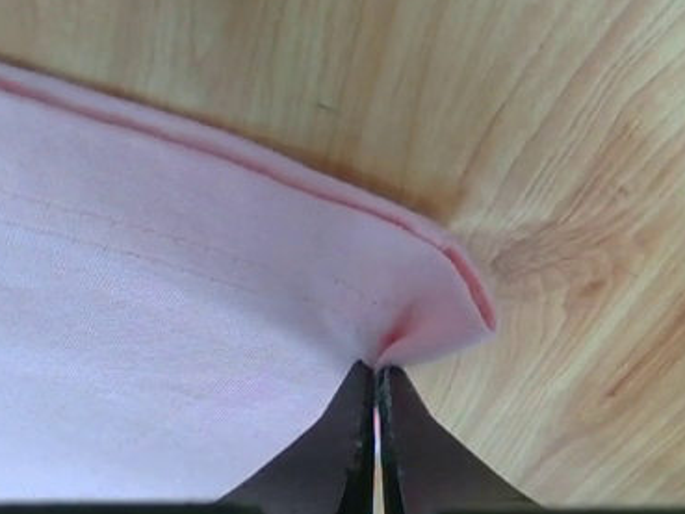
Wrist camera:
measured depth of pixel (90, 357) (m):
0.153
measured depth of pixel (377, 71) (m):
0.113
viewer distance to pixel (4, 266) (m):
0.136
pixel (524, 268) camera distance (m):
0.139
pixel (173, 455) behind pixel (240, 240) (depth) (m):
0.042
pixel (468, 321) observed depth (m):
0.145
